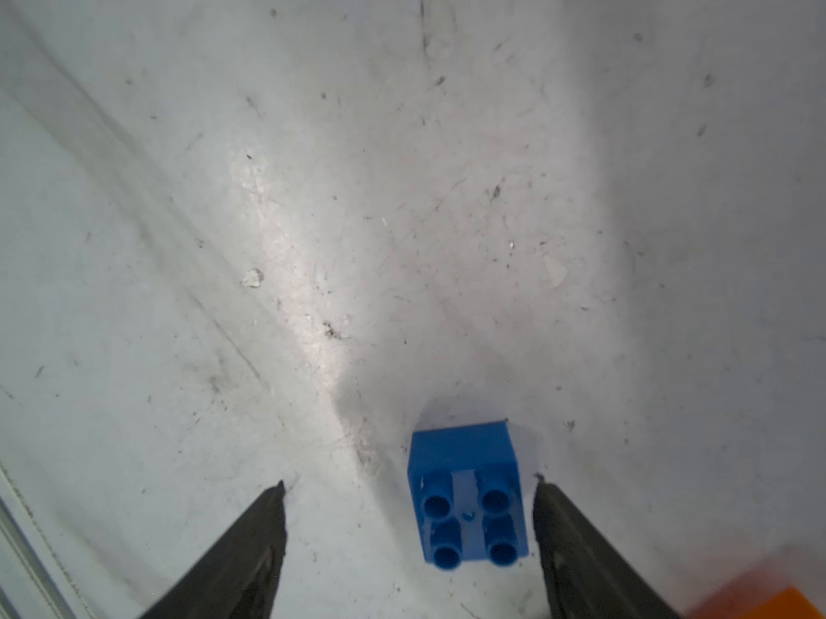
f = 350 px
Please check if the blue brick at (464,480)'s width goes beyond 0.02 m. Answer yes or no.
yes
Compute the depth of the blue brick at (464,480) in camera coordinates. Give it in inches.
Approximately 3.9 in.
